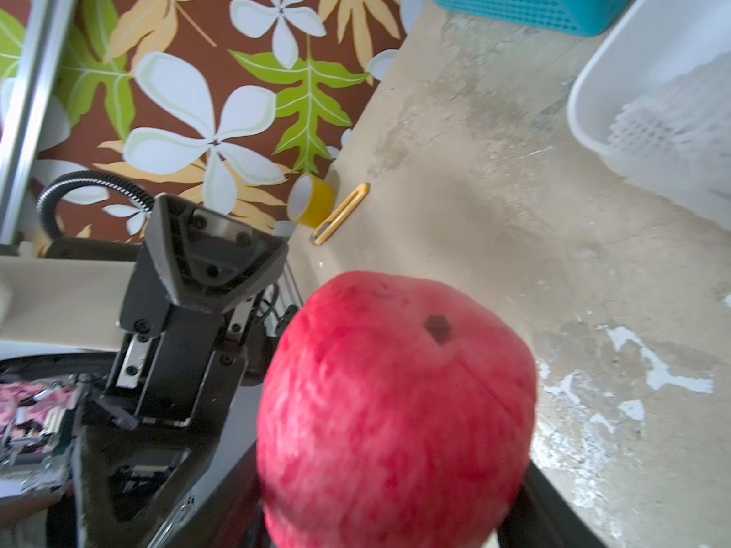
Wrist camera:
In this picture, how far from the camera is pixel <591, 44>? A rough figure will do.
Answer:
approx. 30 cm
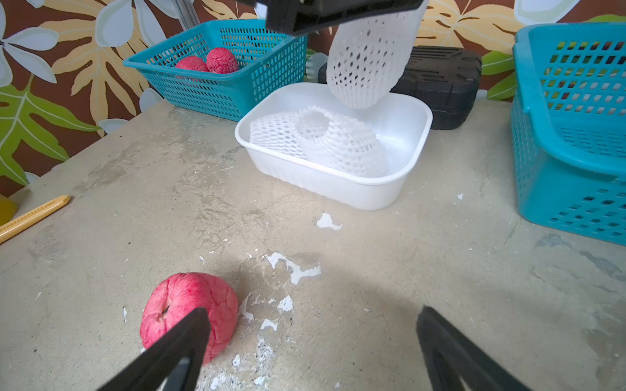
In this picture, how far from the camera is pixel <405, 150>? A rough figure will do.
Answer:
approx. 31 cm
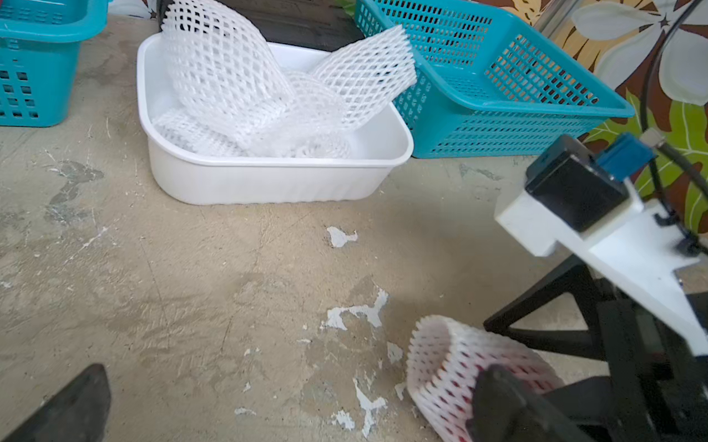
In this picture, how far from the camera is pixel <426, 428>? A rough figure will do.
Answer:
approx. 28 cm
